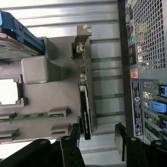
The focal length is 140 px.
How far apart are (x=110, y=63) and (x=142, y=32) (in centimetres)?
10.0

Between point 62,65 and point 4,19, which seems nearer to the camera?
point 4,19

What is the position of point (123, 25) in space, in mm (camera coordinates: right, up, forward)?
(81, 117, 272)

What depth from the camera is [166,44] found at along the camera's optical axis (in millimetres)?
145

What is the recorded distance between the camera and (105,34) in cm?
29.0

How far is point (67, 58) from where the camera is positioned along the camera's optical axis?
0.292 m

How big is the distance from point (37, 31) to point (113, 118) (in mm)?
249

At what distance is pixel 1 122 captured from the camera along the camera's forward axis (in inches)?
10.69

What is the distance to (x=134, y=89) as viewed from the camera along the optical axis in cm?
27.7

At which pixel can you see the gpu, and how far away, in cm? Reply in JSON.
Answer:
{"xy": [85, 116], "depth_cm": 21.8}

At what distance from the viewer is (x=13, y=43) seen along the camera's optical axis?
0.567ft

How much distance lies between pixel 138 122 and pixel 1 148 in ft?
0.999

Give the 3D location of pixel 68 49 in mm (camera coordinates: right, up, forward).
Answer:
(-31, 71, 291)

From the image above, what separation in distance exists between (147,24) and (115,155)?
270 mm

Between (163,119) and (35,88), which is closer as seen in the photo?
(163,119)

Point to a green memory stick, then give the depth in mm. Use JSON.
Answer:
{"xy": [28, 116], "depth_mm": 287}

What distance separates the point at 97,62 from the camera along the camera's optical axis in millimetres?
294

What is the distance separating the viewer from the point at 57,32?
0.294 meters

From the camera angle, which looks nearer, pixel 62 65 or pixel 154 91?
pixel 154 91
